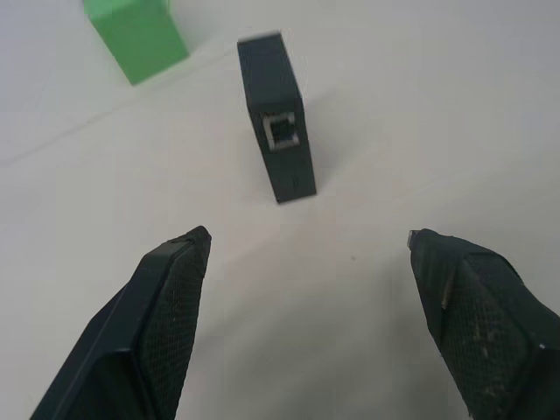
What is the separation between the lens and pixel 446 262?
0.077m

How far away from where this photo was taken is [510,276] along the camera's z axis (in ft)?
0.219

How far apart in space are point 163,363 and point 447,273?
6.2 cm

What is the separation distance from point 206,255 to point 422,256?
60 millimetres

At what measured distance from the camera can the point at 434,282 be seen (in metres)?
0.083

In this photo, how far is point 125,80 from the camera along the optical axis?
236 millimetres

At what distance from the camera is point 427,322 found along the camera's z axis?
0.087 metres

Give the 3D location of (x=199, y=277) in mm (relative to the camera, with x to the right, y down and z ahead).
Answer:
(-22, 18, 93)

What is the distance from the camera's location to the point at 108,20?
19.4cm

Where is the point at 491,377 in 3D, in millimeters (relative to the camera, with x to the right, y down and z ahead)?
(39, 31, 64)

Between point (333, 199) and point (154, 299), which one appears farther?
point (333, 199)

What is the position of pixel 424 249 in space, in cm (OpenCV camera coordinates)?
(3.7, 1.0, 8.9)

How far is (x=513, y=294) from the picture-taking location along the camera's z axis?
0.063 m

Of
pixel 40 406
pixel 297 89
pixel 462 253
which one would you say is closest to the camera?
pixel 40 406

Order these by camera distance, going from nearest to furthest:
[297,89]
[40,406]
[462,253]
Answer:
[40,406], [462,253], [297,89]

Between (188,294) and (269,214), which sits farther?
(269,214)

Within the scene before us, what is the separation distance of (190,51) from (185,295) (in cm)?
20.8

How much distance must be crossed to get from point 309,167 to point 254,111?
33mm

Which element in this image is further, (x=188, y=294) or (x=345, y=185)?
(x=345, y=185)

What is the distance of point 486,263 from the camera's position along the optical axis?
0.070 m

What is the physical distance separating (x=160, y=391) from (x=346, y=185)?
114mm

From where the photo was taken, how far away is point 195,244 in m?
0.090

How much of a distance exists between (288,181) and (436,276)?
0.076m
